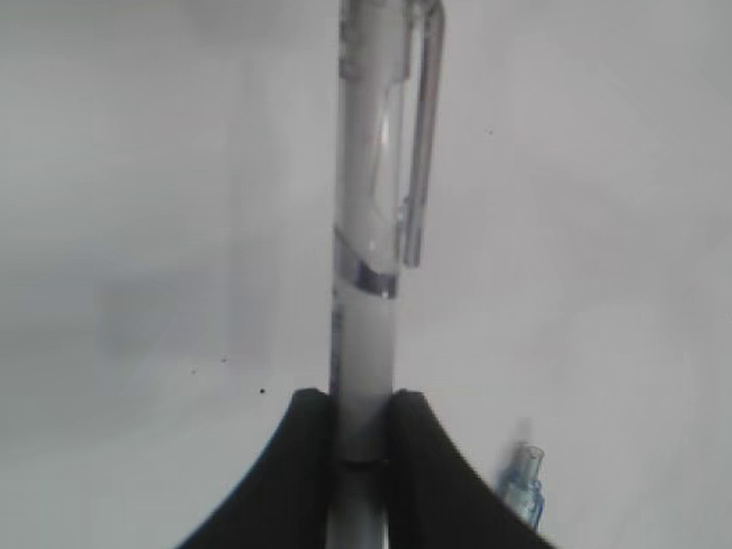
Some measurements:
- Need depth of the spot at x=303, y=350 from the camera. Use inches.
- 7 inches.
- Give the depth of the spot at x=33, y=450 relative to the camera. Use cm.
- About 17 centimetres.
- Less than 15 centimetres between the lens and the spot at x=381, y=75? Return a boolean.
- true
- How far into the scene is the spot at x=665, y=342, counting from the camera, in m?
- The depth is 0.22 metres.
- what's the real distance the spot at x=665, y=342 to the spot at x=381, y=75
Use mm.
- About 165 millimetres apart.
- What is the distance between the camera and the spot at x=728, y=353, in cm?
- Approximately 23 centimetres.
